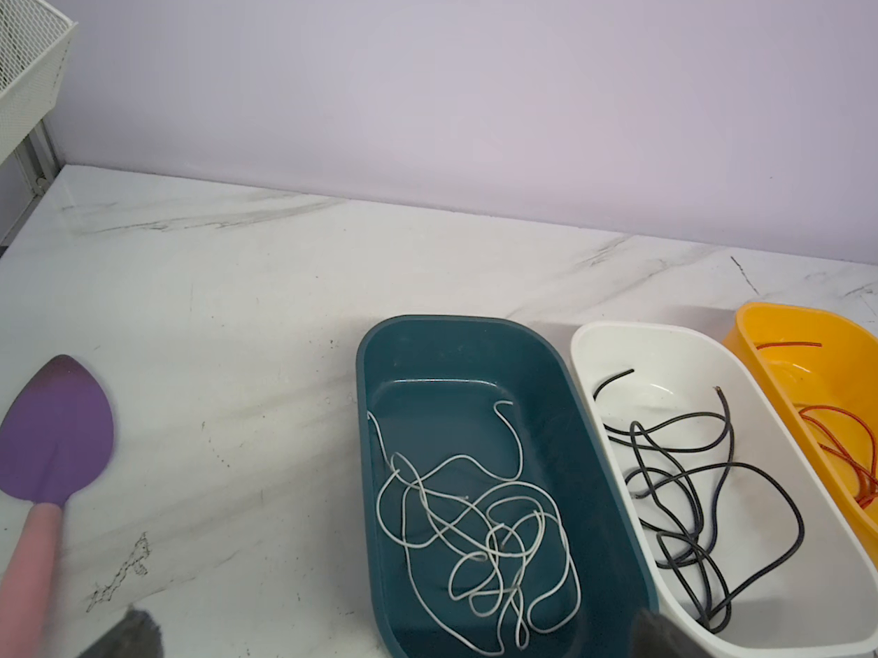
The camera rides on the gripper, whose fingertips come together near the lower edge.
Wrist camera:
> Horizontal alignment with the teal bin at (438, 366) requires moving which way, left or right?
Right
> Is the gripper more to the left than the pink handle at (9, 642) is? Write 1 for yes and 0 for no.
0
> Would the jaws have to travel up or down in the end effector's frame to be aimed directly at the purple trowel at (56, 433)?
Down
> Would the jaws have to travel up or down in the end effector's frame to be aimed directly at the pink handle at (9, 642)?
Down
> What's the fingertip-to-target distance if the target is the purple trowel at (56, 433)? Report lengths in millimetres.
330 mm
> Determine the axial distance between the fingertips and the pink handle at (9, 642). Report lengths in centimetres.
9.2 cm
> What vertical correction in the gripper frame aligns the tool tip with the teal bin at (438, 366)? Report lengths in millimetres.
Down: 88 mm
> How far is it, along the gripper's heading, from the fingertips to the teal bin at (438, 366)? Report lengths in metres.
0.300 m
